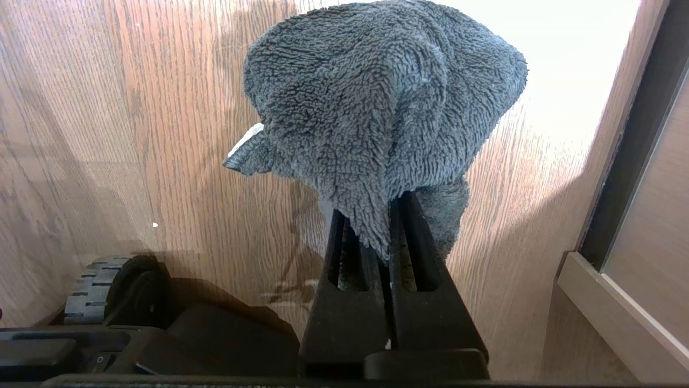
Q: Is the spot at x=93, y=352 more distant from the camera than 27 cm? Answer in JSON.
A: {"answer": true}
